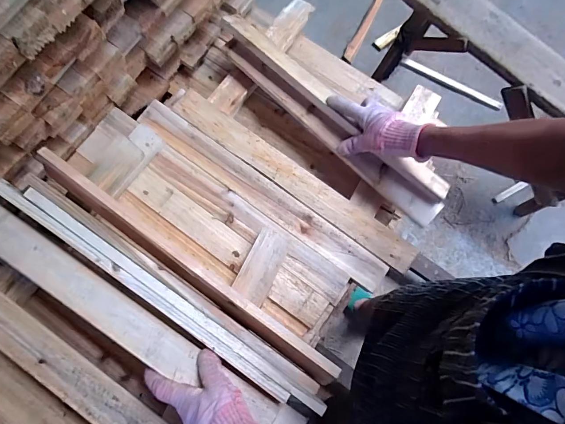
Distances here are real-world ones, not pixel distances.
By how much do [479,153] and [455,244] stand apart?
1020mm

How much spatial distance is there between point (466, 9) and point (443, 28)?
0.073 meters

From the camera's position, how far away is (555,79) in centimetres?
104.9

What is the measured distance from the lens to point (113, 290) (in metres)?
0.477

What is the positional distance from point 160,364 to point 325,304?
25.9 cm

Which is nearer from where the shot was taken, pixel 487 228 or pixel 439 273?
pixel 439 273

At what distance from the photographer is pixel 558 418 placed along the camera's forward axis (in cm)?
21.3

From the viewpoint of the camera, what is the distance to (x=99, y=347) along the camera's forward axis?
0.521m

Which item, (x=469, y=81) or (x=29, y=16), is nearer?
(x=29, y=16)

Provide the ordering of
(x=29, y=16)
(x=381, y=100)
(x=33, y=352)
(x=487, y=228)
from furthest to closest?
(x=487, y=228) > (x=381, y=100) > (x=33, y=352) > (x=29, y=16)

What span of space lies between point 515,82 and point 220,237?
1.013m

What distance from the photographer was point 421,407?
15.90 inches

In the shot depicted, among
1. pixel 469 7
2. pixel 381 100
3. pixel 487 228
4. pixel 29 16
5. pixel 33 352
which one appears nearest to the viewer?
pixel 29 16

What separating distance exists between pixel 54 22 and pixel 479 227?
4.755 feet

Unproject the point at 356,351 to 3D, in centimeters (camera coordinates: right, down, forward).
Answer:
(25.4, 48.0, 121.1)

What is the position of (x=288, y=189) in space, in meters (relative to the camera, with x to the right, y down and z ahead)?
(0.009, -0.037, 0.602)

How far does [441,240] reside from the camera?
54.21 inches

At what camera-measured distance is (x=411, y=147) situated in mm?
549

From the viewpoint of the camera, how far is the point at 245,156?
0.612 metres

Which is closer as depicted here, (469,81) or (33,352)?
(33,352)

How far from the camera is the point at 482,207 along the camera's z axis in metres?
1.409

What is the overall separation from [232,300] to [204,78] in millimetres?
461

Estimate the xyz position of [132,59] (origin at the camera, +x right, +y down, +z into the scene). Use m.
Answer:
(-0.258, -0.261, 0.611)
